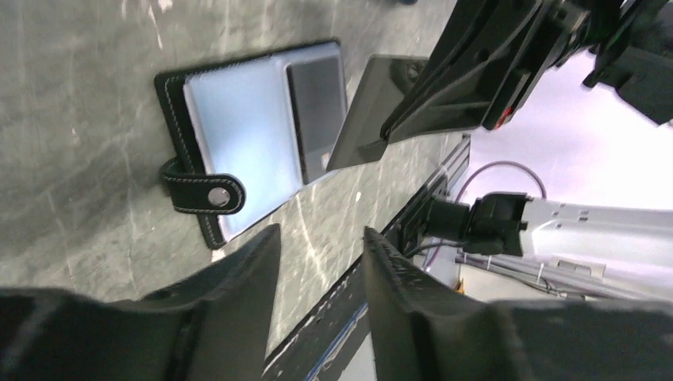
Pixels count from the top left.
Can you tell how far the snap strap located at x=205, y=194 is from the camera in inches? Roughly 6.5 inches
How far must I translate sideways so my jaws align with the snap strap located at x=205, y=194 in inches? Left: 2.2 inches
